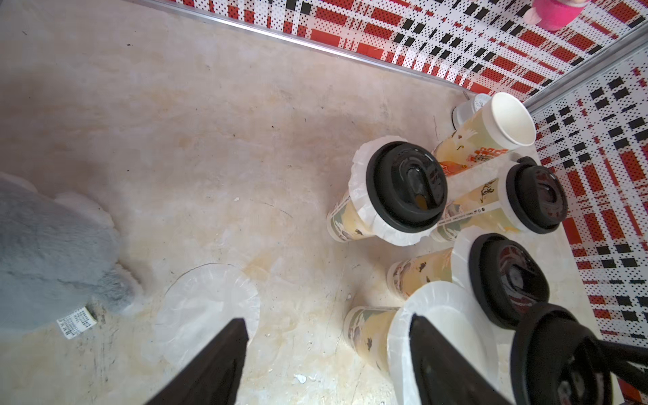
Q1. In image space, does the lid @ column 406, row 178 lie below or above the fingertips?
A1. Above.

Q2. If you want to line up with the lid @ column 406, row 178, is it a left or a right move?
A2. Right.

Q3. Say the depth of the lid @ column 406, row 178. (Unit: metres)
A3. Approximately 0.212 meters.

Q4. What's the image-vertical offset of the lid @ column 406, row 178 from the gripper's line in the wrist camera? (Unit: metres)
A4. Up 0.009 meters.

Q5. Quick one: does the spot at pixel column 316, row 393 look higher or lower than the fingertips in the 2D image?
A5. Lower.

